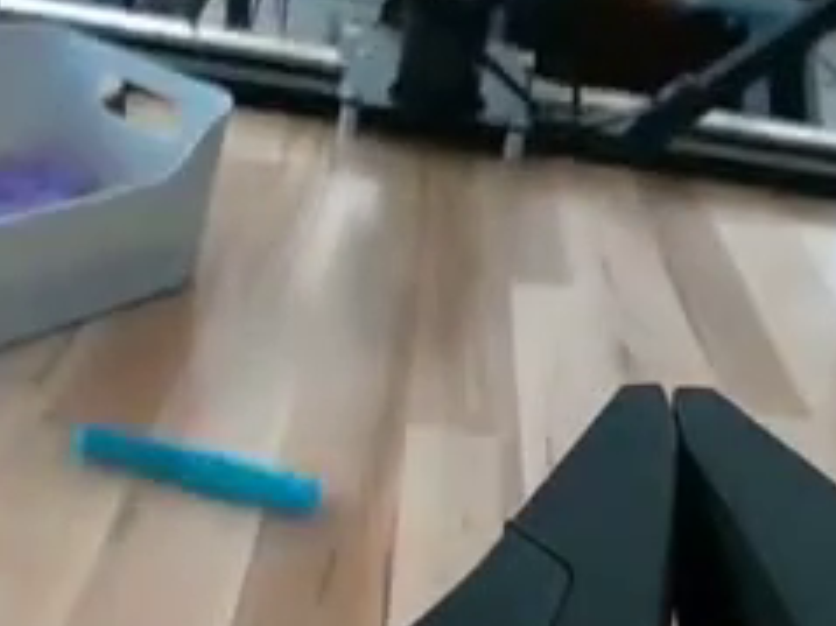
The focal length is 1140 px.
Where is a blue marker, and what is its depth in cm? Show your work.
Pixel: (197, 470)
Opposite edges: (70, 437), (321, 500)
Apparent size = √((321 - 70)² + (500 - 437)²) = 259 px
Physical size ≈ 8.6 cm
Depth = focal length × physical size / apparent size = 1140 × 8.6 / 259 = 37.9 cm
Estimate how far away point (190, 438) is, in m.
0.392
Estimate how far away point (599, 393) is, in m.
0.474
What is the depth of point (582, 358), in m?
0.500
